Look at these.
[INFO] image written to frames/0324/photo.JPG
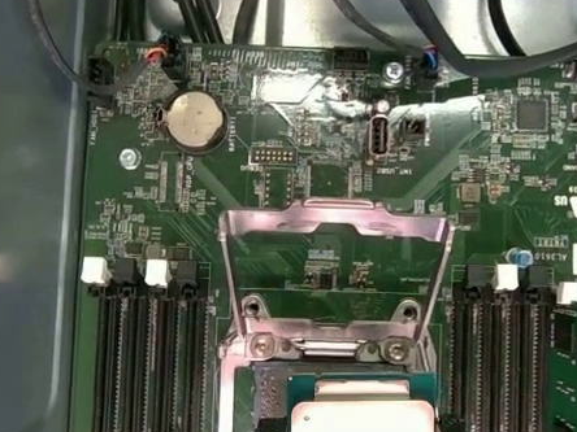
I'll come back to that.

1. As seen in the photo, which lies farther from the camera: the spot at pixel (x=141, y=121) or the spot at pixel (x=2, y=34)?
spot at pixel (x=141, y=121)
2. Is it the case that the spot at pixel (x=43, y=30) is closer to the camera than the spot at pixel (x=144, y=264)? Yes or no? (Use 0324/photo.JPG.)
yes
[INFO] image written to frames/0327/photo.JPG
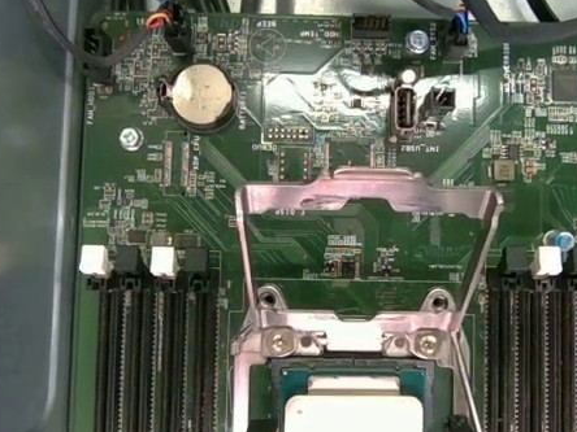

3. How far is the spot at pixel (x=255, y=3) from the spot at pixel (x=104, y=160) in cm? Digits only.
7.9
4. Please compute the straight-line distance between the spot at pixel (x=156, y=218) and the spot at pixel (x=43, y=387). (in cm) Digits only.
6.0
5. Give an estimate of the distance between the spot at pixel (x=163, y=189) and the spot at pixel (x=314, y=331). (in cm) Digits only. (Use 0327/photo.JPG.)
6.8
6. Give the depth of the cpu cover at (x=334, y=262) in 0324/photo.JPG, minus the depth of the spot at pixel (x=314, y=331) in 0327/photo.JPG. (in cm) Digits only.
2.4
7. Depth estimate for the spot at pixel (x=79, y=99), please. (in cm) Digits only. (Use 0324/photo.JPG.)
19.0
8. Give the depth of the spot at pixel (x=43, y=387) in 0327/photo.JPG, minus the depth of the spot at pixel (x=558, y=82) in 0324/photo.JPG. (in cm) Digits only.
-2.7
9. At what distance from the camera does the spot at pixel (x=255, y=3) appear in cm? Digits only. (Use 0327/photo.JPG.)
19.2
